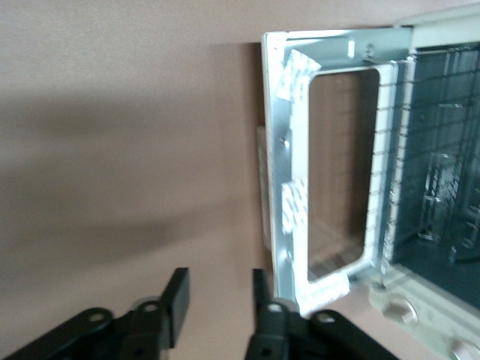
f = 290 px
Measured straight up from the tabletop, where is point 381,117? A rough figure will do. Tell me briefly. Its height is 4 cm.
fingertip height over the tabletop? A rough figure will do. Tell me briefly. I'd estimate 12 cm.
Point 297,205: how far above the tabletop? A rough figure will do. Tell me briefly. Its height is 4 cm.
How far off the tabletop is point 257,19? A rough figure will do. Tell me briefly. Its height is 0 cm.
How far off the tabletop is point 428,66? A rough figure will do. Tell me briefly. Its height is 5 cm.
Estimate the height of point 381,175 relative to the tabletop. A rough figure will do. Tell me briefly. Its height is 4 cm.
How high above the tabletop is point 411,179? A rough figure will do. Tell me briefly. Its height is 5 cm.
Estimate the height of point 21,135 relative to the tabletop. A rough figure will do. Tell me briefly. Its height is 0 cm.
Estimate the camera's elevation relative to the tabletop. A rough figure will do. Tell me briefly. The camera is at 24 cm.
